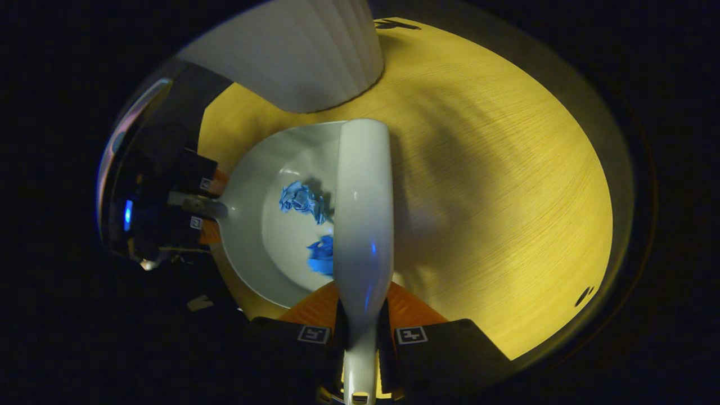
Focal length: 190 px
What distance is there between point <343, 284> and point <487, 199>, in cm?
17 cm
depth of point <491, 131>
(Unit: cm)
15 cm
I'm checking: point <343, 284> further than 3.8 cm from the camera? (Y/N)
Y
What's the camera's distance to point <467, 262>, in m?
0.16 m
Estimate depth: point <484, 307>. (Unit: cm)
15 cm
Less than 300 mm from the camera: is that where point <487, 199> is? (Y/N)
Y
